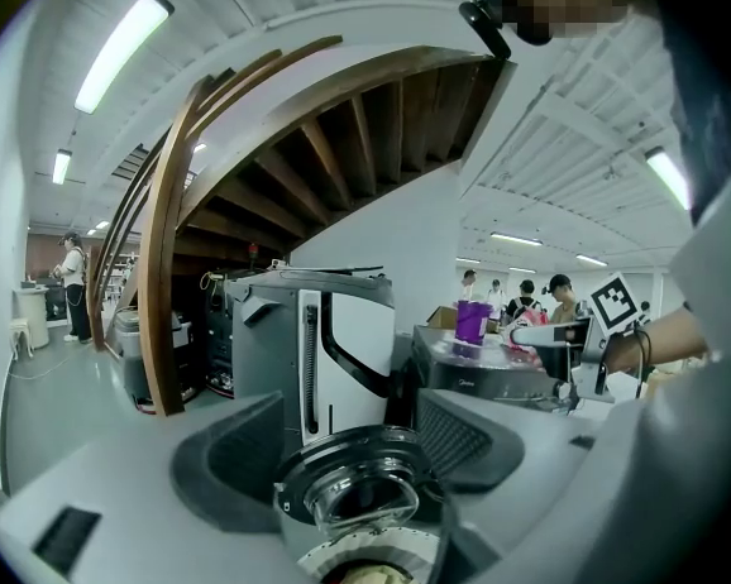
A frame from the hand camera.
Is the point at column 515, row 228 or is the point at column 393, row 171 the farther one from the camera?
The point at column 515, row 228.
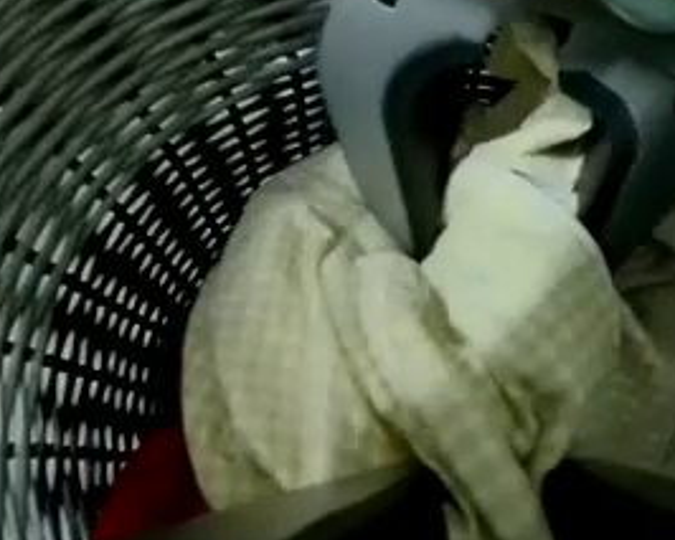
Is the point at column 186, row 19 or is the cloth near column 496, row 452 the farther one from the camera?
The point at column 186, row 19.
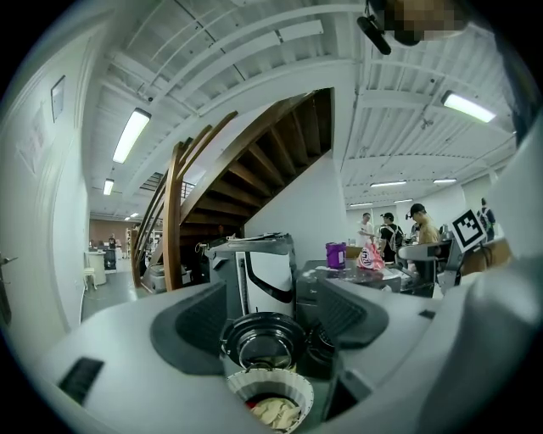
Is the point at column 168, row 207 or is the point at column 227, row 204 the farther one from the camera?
The point at column 227, row 204.
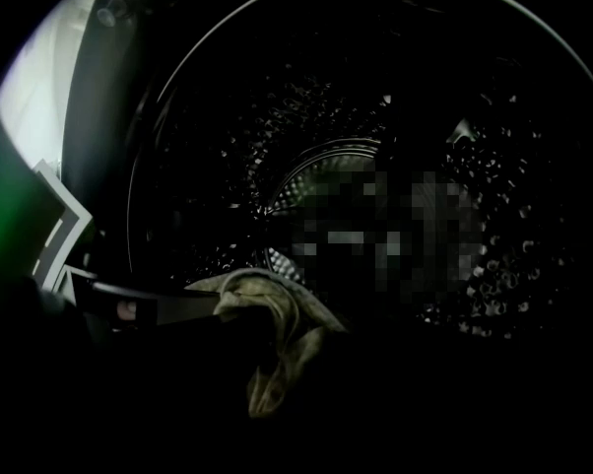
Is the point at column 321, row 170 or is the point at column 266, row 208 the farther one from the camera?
The point at column 266, row 208.
